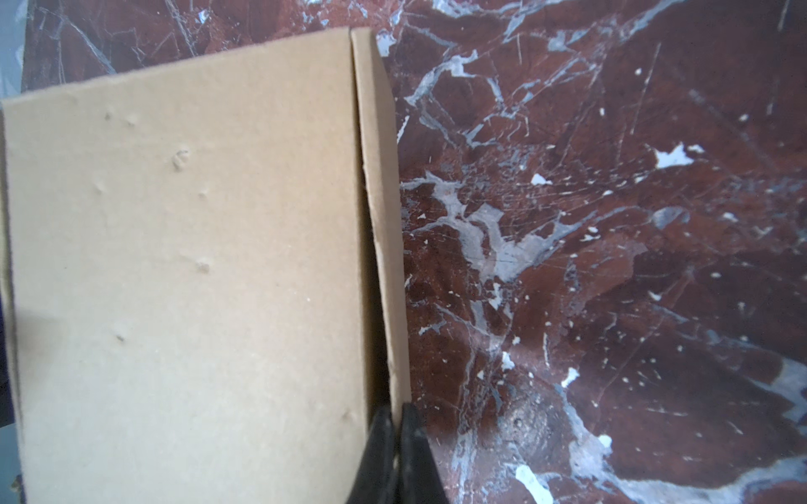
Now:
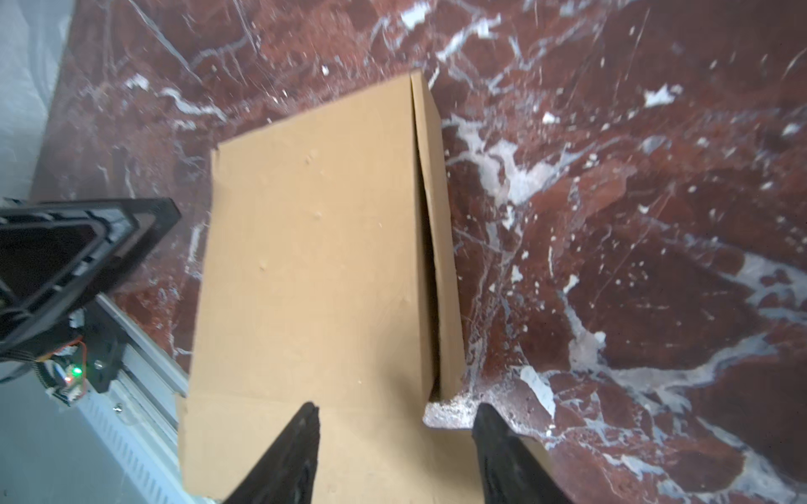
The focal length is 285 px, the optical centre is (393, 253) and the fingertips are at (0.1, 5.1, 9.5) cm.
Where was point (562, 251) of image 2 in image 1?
[559, 339]
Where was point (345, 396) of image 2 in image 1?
out of view
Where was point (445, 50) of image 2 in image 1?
[414, 93]
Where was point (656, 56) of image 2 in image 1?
[670, 104]
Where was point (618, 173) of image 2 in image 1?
[624, 251]
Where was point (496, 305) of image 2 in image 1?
[486, 394]
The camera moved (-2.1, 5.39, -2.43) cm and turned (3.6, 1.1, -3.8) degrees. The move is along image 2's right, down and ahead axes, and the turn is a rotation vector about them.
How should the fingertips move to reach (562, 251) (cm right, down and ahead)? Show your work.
Match in image 1: (559, 339)
Lens distortion: small
With the camera's turn undone = (559, 339) rotated by (-3.6, -1.1, 3.8) degrees = (549, 369)
Disparity in y = 369 - 251 = 118 px
Pixels from centre = 369 - 253 = 116 px
Depth = (focal length * move down - pixels from centre * move ahead) / disparity = (285 * 5.39 - 116 * (-2.43)) / 118 = (1536.15 - (-281.88)) / 118 = 1818.03 / 118 = 15.4 cm
Right of the camera = (x - centre x) * depth / focal length = (562 - 393) * 15.4 / 285 = 9.1 cm
Down from the camera = (y - centre y) * depth / focal length = (251 - 253) * 15.4 / 285 = -0.1 cm
Offset = (right, down, depth) - fingertips = (9.1, -0.1, 15.4) - (0.1, 5.1, 9.5) = (9.0, -5.2, 5.9) cm
Would closing now pinch that exact spot? no
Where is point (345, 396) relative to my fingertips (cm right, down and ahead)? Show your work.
Match in image 1: out of view, so can't triangulate
Estimated depth ≈ 14.0 cm
Right of the camera ≈ -2.4 cm
Down from the camera ≈ 6.6 cm
Offset = (right, down, depth) - fingertips = (-2.4, 6.6, 14.0) - (0.1, 5.1, 9.5) = (-2.5, 1.5, 4.5) cm
Would closing now pinch that exact spot? no
